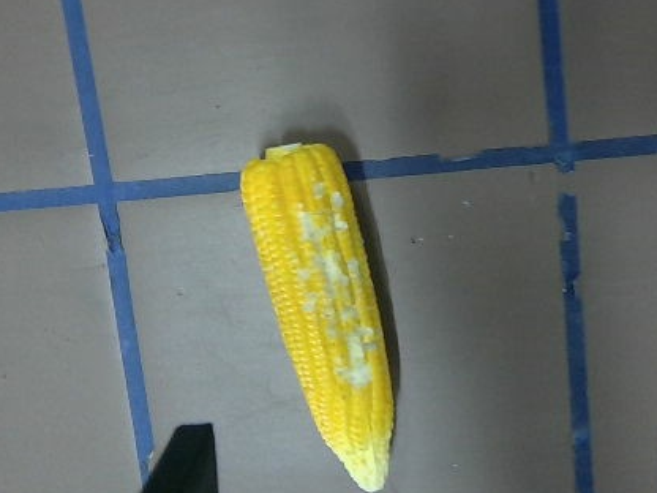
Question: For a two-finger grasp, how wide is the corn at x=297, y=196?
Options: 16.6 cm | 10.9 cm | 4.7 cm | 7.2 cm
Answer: 4.7 cm

